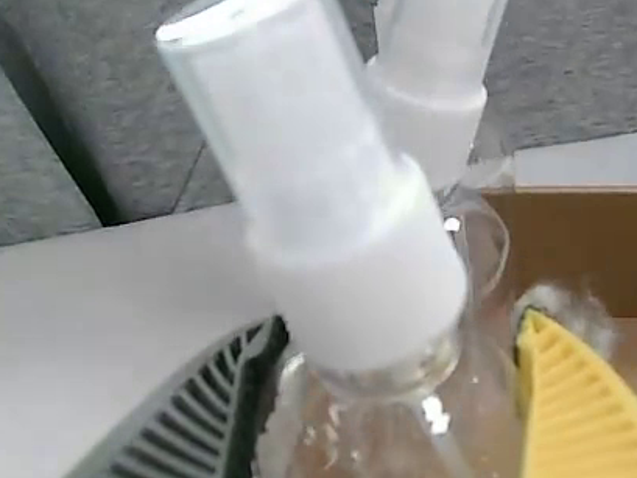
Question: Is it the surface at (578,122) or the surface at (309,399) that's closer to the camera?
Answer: The surface at (309,399)

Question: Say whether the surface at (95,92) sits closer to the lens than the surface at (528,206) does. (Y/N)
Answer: N

